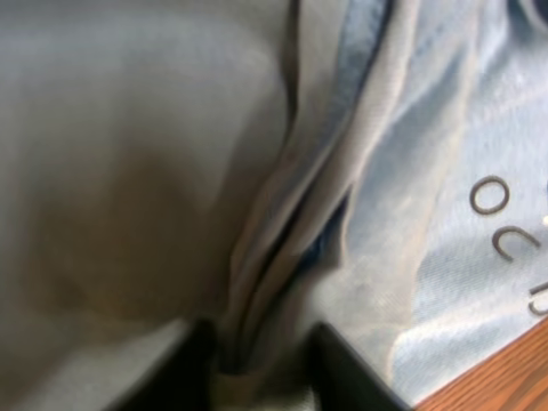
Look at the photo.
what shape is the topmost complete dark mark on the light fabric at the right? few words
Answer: a round ring, like an O
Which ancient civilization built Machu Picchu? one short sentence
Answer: The Inca built Machu Picchu.
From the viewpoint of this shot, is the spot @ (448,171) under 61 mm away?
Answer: no
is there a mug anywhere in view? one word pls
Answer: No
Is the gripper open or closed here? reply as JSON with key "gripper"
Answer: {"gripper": "open"}
